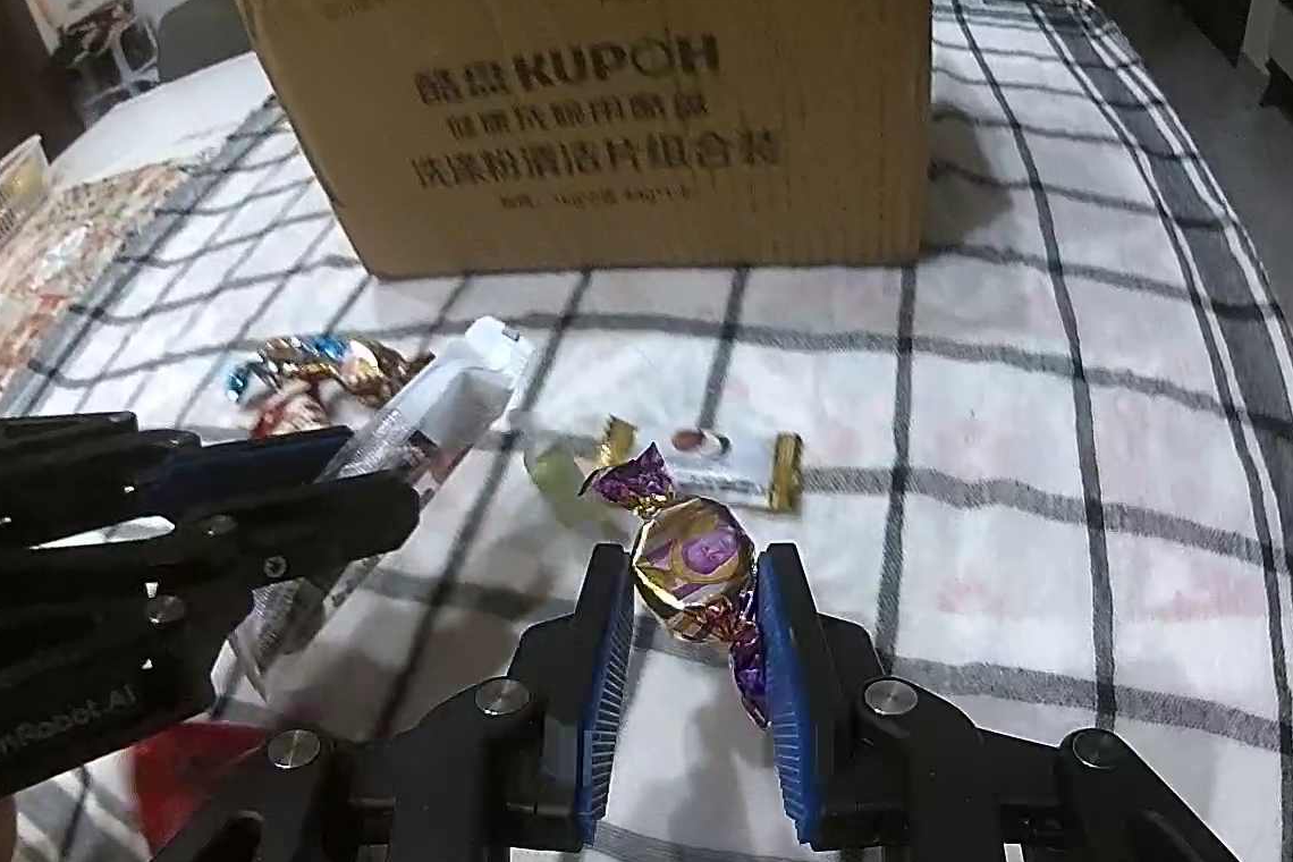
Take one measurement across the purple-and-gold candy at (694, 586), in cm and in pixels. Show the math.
Actual size ≈ 2.1 cm
Endpoints: (656, 614), (752, 546)
Apparent size = sqrt((752 - 656)^2 + (614 - 546)^2) = 118 px
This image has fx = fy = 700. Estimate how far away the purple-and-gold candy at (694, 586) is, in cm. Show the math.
Distance = focal length * actual size / apparent size = 700 * 2.1 / 118 = 12.5 cm
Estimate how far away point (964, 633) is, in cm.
15.7
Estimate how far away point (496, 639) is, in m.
0.175
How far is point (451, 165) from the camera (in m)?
0.235
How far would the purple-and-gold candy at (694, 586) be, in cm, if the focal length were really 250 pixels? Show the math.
Distance = focal length * actual size / apparent size = 250 * 2.1 / 118 = 4.4 cm
